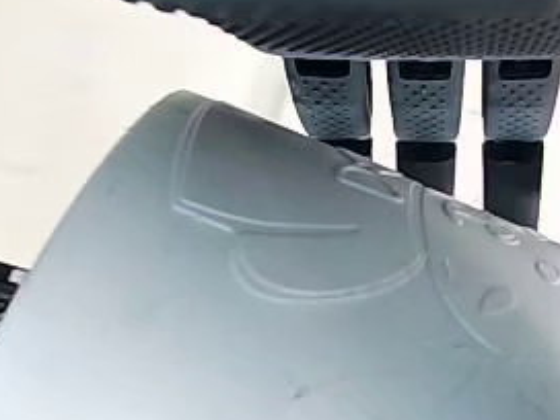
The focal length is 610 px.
1. farther from camera: the spot at x=495, y=126 than the spot at x=215, y=330?
Yes.
2. how far away is the cup at pixel x=272, y=410 from the camera in this shot
The camera is 7.1 centimeters from the cup at pixel x=272, y=410.
3. Distance of the spot at x=470, y=353 from the lens?
I'd estimate 7.2 centimeters.
4. Is the separation between the spot at x=56, y=254 and the camera under 10 centimeters?
Yes.
5. Next, the distance between the cup at pixel x=272, y=410 and the spot at x=215, y=330.
About 1.1 centimeters, straight-line.
